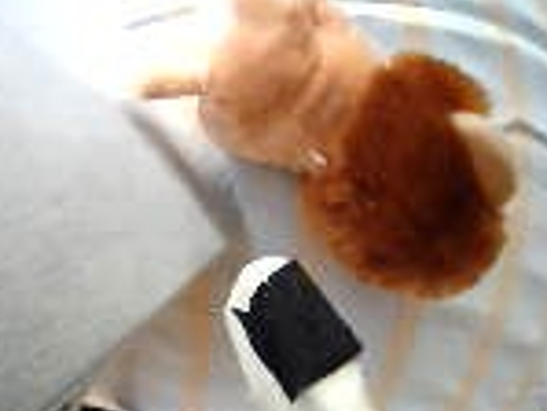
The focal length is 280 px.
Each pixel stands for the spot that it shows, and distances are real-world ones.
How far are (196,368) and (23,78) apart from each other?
20.8 centimetres

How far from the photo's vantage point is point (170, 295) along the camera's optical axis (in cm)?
7.2

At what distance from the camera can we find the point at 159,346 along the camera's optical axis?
18.5 centimetres

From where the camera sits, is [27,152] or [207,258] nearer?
[27,152]

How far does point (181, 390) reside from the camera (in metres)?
0.190

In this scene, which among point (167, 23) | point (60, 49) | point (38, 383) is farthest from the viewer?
point (167, 23)

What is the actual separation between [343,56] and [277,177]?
0.078 meters

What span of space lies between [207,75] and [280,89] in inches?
1.00

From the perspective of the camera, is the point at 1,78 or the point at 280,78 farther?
the point at 280,78

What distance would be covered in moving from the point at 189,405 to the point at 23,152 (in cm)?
23.0

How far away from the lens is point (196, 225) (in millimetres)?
106

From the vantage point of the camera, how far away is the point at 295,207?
0.162 meters

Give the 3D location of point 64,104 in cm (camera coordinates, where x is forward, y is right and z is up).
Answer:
(6.6, -6.0, 3.3)

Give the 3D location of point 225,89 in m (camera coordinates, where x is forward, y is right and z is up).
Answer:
(0.091, -0.014, 0.039)

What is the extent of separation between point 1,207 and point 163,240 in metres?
0.050

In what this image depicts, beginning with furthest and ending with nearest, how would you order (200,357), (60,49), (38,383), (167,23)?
(200,357) > (167,23) > (60,49) > (38,383)

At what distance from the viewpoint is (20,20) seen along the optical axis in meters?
0.064

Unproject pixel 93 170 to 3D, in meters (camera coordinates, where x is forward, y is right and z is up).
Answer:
(0.065, -0.048, 0.010)

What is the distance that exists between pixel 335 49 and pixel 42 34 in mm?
110

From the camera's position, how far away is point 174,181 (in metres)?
0.109

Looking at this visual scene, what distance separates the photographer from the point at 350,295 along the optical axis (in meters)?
0.165

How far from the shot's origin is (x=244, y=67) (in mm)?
87

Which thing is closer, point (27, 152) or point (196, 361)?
point (27, 152)
